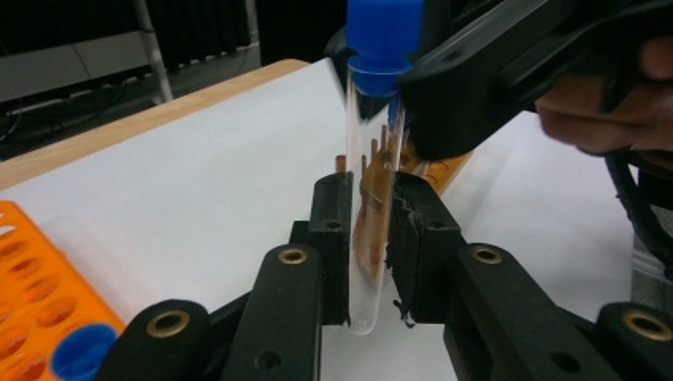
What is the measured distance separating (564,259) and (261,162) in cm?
30.2

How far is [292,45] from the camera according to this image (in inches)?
55.63

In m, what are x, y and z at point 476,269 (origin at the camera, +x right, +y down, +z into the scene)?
(0.028, 0.015, 0.068)

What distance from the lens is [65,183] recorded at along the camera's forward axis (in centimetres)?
33.9

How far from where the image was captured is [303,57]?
1.41 metres

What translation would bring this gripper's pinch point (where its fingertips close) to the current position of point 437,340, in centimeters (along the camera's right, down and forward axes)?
(5.6, 9.1, 11.2)

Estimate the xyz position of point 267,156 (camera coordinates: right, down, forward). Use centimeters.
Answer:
(-7.8, -3.9, 38.9)

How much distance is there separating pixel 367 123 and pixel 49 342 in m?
0.20

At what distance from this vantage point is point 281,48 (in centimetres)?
146.4

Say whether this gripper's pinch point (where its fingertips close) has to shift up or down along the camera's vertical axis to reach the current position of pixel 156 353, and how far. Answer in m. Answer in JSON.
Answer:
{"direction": "down", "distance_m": 0.018}

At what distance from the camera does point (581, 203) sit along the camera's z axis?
0.34 metres

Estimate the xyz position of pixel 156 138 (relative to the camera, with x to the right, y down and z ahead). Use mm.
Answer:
(-216, -63, 410)

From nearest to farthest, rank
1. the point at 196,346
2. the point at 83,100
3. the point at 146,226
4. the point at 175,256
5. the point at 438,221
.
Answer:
the point at 196,346 < the point at 438,221 < the point at 175,256 < the point at 146,226 < the point at 83,100

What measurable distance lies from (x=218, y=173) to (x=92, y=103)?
1.94 metres

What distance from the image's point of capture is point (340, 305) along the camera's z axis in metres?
0.09

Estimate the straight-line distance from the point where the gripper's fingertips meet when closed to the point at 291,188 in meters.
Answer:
0.24

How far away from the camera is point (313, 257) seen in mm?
71

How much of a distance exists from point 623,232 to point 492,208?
0.378 ft

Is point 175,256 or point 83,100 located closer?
point 175,256

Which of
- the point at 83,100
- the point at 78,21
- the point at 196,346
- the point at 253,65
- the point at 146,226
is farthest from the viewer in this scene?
the point at 253,65

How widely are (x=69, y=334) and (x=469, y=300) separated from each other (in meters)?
0.20

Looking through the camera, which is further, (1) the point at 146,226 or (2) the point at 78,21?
(2) the point at 78,21

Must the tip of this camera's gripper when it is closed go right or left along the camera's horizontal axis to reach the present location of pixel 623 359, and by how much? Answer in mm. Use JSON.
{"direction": "right", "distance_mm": 36}

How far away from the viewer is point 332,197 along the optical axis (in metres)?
0.09

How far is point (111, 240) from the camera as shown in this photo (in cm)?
28.3

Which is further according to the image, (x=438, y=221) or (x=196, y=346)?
(x=438, y=221)

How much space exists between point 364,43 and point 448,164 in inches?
12.76
